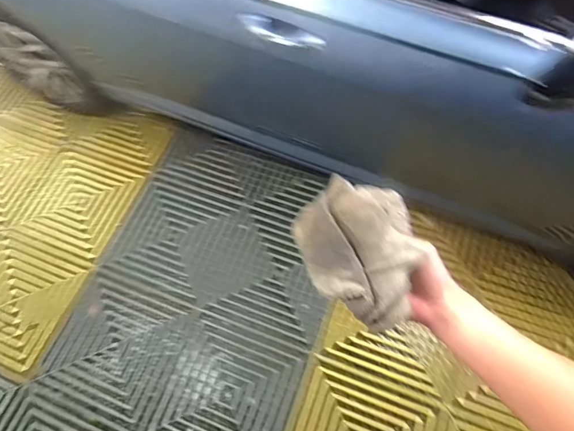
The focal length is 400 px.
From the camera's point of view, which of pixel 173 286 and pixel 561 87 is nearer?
pixel 561 87

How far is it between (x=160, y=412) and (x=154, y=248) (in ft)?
2.112

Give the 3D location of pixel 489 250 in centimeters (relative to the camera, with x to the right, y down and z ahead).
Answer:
(80.2, 13.8, 159.5)

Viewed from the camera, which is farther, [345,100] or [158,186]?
[158,186]

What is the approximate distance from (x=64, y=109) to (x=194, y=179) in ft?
2.595

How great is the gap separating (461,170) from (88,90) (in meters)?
1.655

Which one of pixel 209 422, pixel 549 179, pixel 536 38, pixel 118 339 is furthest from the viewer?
pixel 118 339

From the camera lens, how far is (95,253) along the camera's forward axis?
1717mm

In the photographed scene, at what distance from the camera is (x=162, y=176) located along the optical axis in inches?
73.51

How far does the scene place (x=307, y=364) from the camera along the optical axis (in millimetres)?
1440

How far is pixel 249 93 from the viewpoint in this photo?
5.826 feet

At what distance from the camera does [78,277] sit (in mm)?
1660

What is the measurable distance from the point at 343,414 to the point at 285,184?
95.9cm

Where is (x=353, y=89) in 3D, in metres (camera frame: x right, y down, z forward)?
(0.248, -0.468, 1.499)

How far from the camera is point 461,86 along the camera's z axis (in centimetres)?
116.9

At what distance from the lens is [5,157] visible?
6.270 ft

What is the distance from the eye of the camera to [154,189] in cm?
184.4

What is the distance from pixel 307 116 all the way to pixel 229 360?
102.8 centimetres

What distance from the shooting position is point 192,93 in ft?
6.090

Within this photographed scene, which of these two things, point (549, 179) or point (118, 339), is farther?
point (118, 339)

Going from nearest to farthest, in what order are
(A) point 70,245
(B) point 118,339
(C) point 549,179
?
(C) point 549,179, (B) point 118,339, (A) point 70,245

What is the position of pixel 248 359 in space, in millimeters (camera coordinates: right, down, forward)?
(-146, 537, 1486)

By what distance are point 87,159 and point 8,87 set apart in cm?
67.6
